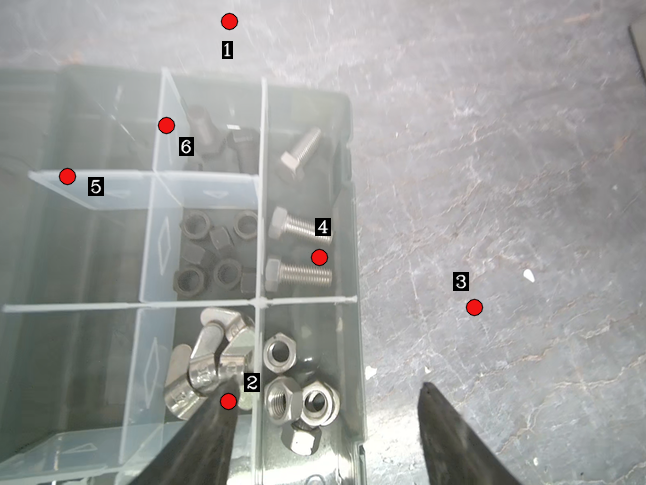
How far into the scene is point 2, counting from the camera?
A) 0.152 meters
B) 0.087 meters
B
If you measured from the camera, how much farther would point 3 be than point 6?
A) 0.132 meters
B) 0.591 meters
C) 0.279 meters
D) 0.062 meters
D
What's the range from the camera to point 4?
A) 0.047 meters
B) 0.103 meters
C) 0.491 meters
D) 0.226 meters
D
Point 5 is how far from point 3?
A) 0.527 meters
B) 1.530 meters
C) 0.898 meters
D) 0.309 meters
D
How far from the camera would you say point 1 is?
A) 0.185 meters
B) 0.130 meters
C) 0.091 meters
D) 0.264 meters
D
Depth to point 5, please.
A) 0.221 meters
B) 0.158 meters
B
